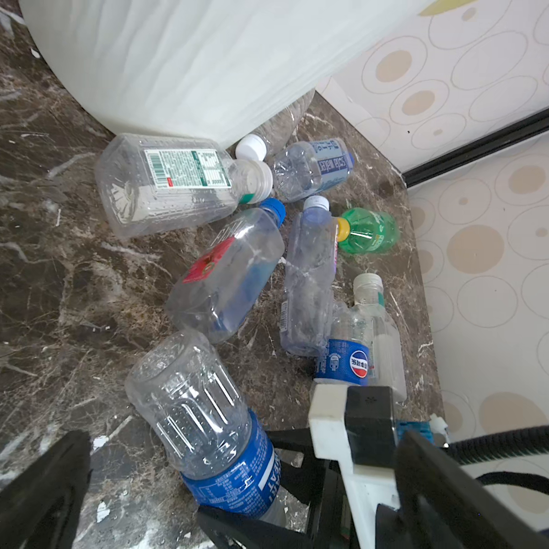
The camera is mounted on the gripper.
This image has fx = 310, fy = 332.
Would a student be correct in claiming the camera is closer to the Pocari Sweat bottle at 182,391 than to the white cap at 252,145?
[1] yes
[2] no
1
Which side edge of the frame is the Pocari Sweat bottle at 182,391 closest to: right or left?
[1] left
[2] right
1
